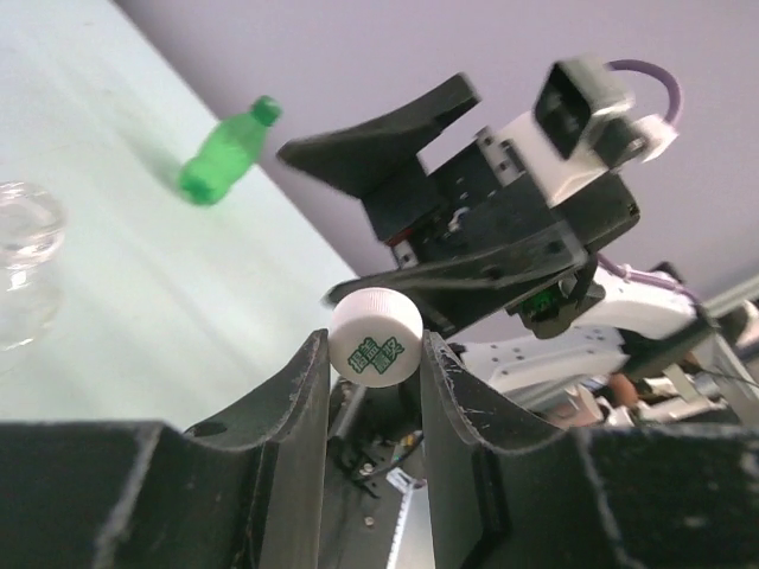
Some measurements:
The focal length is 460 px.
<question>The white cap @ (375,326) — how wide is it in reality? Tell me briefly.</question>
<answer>Around 27 mm across.</answer>
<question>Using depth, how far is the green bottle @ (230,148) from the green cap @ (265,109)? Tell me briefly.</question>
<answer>64 mm or so.</answer>
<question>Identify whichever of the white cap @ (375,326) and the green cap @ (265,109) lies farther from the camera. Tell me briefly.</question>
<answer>Probably the green cap.</answer>
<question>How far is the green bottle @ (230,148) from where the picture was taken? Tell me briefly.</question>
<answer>545 mm or so.</answer>
